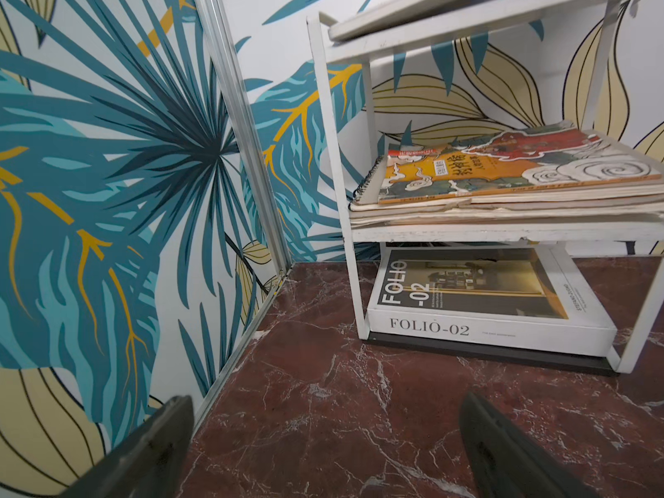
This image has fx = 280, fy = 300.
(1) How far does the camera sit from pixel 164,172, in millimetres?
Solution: 377
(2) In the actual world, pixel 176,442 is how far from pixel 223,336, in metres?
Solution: 0.438
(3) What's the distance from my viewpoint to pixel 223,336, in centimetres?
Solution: 48.8
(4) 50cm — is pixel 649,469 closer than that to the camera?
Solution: Yes.
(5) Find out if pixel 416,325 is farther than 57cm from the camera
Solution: No.
